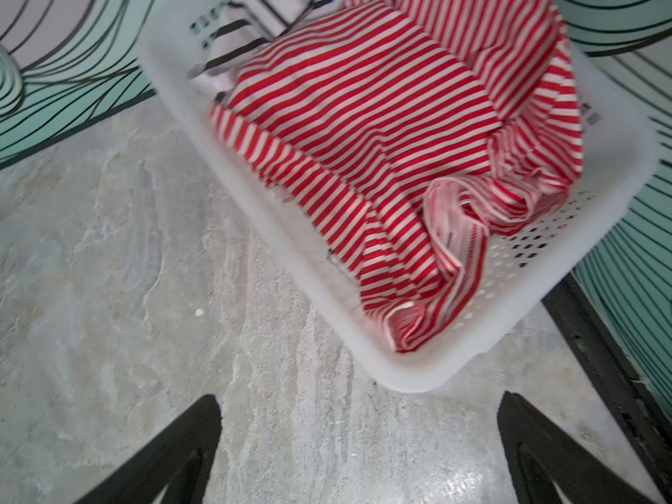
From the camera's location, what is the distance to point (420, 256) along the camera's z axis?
0.232 metres

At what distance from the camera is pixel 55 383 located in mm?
297

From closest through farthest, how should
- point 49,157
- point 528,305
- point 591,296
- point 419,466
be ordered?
point 528,305 → point 419,466 → point 591,296 → point 49,157

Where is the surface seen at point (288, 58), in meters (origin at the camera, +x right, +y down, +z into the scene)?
(-0.042, -0.165, 0.259)

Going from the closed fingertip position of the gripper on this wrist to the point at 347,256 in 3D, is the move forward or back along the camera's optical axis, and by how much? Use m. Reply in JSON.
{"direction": "forward", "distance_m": 0.138}

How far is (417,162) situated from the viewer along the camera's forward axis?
256 mm

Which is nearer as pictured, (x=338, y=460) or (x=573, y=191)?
(x=573, y=191)

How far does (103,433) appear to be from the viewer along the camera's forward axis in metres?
0.285

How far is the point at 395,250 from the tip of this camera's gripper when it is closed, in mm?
160

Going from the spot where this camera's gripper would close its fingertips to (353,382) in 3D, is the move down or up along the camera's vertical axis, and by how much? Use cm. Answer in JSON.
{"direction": "down", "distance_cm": 6.9}

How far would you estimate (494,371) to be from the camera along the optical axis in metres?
0.265

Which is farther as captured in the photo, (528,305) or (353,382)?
(353,382)

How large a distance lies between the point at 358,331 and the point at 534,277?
117 millimetres

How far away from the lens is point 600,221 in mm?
176

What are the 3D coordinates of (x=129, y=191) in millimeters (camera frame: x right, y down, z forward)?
(-225, -63, 328)

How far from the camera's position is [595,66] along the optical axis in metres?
0.197

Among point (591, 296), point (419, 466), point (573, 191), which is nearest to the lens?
point (573, 191)

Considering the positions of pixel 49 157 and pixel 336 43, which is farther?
pixel 49 157

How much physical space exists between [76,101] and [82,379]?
0.977ft

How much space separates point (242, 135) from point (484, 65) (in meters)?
0.218

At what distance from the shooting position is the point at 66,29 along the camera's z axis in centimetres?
30.7

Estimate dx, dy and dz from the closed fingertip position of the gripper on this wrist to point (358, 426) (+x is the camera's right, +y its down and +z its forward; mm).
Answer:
(16, 103, 172)

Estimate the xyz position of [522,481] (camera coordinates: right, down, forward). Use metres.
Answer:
(0.043, 0.050, 0.063)

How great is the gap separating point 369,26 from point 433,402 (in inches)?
13.35

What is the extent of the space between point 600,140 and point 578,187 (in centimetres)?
3.4

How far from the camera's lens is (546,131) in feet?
0.704

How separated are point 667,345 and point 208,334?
17.26 inches
